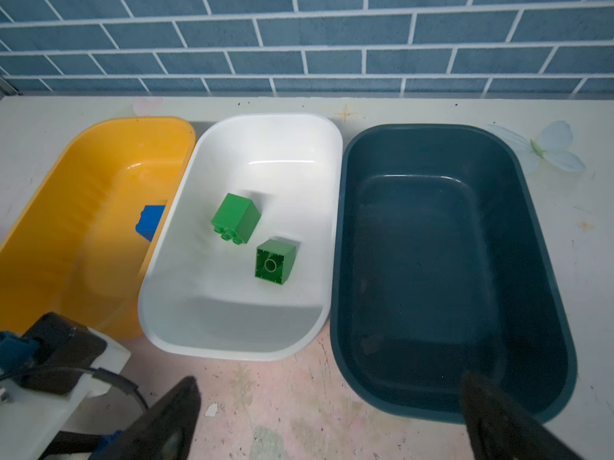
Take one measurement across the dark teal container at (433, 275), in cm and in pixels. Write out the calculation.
Physical size ≈ 24.7 cm
Opposite edges: (453, 124), (453, 422)
Apparent size = 422 - 124 = 298 px
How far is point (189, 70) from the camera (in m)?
0.452
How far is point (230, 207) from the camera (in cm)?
29.2
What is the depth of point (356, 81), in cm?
42.6
